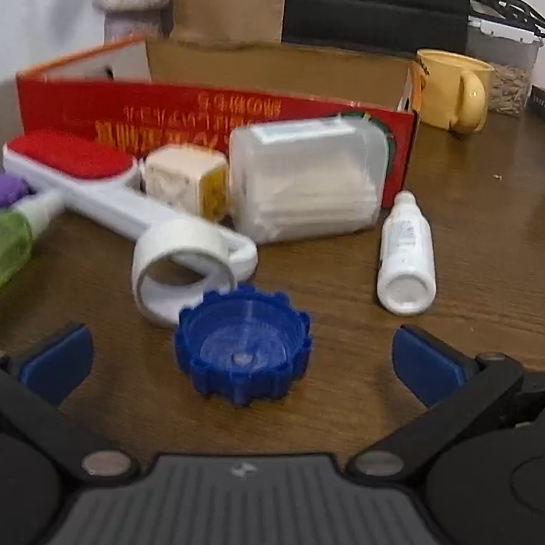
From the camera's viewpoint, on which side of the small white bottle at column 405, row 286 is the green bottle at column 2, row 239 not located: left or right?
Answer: right
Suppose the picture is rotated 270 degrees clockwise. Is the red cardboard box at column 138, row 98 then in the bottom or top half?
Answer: bottom
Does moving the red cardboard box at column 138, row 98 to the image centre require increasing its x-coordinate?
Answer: yes
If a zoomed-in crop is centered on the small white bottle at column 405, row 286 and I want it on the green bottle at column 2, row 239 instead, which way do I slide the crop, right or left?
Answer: left
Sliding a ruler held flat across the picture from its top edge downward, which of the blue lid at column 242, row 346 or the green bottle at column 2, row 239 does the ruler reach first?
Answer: the green bottle
